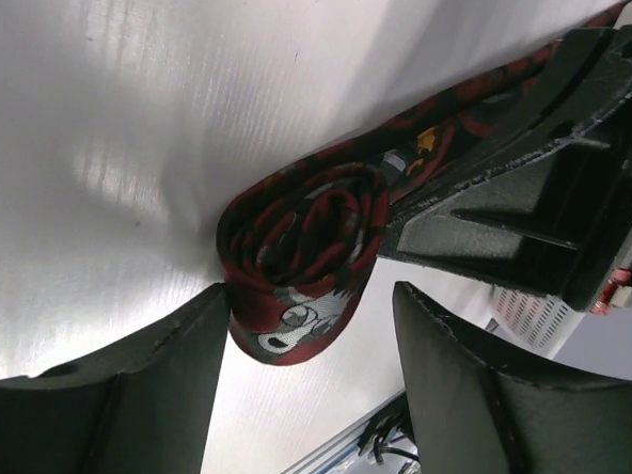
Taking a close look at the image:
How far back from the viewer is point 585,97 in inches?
5.85

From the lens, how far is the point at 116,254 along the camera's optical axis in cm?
12.5

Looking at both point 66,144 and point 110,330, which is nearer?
point 66,144

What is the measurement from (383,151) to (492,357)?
0.404 ft

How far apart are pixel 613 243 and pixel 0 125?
0.185 meters

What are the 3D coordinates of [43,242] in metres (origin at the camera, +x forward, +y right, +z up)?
(0.107, -0.071, -0.001)

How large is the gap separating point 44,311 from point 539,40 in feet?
0.971

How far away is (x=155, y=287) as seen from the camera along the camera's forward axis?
143mm

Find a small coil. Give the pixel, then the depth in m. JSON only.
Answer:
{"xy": [295, 249], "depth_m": 0.149}

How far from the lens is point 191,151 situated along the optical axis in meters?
0.124

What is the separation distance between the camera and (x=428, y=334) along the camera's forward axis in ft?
0.345

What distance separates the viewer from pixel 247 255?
0.471 ft

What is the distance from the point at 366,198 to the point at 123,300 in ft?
0.302

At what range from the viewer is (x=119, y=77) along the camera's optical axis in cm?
9.9

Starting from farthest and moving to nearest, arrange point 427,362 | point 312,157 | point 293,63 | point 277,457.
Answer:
1. point 277,457
2. point 312,157
3. point 293,63
4. point 427,362

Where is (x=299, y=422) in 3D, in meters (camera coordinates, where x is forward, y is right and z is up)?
(0.322, -0.013, -0.144)

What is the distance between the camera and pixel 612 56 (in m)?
0.151

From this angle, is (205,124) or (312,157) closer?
(205,124)
